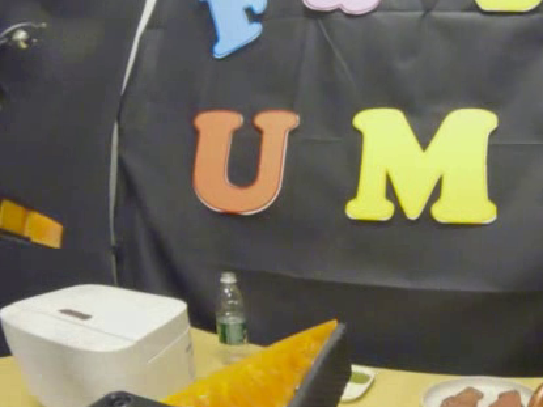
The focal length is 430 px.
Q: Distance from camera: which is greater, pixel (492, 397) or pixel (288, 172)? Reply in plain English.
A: Depth comparison of pixel (492, 397) and pixel (288, 172): the farther is pixel (288, 172).
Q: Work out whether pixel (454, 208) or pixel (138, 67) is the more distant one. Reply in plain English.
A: Comparing how far pixel (454, 208) and pixel (138, 67) are from the camera, the farther is pixel (138, 67).
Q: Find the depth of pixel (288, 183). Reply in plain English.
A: The distance from the camera to pixel (288, 183) is 108.6 centimetres.
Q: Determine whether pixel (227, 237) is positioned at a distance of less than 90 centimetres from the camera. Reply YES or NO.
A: NO.
